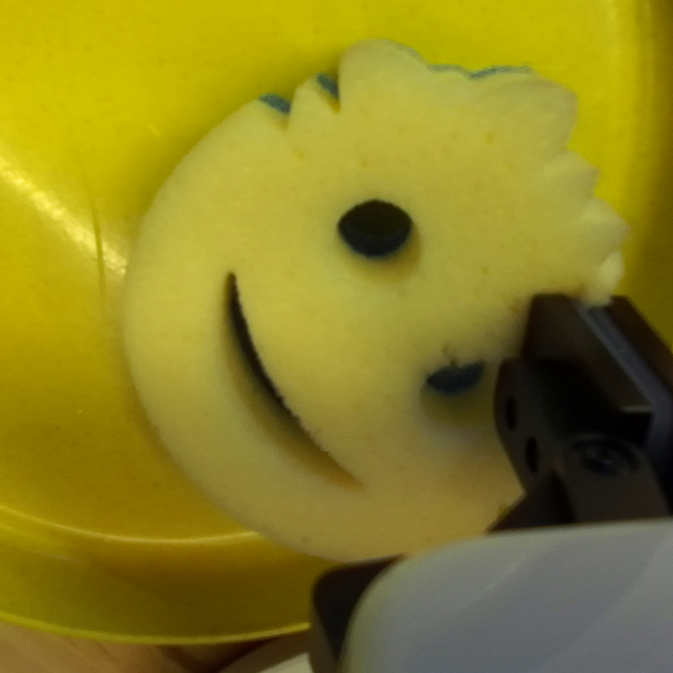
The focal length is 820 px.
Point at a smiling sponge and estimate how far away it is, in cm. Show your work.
Position in the image: (376, 210)
Edge pixels: (251, 528), (464, 70)
Span in the image = sqrt((464 - 251)^2 + (528 - 70)^2) = 505 px
Actual span: about 10.3 cm
Depth = focal length * actual span / span in the image = 820 * 10.3 / 505 = 16.7 cm
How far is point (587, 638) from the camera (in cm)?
6.9
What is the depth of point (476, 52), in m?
0.18
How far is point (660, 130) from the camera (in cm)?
18.7
